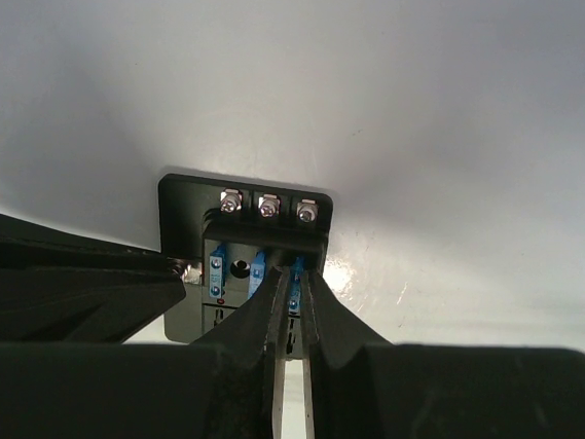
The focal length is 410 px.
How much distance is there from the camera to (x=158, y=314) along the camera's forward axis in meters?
0.167

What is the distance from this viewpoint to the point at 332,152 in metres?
0.155

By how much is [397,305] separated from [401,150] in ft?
0.239

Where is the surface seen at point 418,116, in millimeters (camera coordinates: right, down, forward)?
(46, -37, 145)

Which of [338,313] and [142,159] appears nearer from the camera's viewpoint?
[338,313]

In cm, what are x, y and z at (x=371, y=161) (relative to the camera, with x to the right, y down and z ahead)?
(3.0, -2.2, 15.4)

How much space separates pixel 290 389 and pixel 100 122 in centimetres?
12.4

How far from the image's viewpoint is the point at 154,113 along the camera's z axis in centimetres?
15.6

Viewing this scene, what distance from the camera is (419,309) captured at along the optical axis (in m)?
0.182

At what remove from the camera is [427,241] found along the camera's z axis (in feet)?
0.546

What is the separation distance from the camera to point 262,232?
0.517 feet

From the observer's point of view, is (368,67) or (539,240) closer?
(368,67)

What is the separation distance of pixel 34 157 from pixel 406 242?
0.159 meters

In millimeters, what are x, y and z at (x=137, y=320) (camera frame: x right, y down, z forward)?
(-61, 39, 158)

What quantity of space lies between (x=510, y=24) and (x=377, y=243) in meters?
0.091

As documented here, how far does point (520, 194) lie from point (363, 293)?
0.076m

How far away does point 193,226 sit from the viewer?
0.566 feet

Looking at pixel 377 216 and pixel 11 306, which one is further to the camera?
pixel 377 216

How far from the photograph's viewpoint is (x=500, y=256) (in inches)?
6.53

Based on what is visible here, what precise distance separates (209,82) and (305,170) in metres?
0.048

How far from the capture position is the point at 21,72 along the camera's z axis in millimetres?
154

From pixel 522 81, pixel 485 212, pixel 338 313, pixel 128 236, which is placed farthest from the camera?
pixel 128 236

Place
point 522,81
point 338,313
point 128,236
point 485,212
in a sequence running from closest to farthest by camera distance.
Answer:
point 338,313 → point 522,81 → point 485,212 → point 128,236
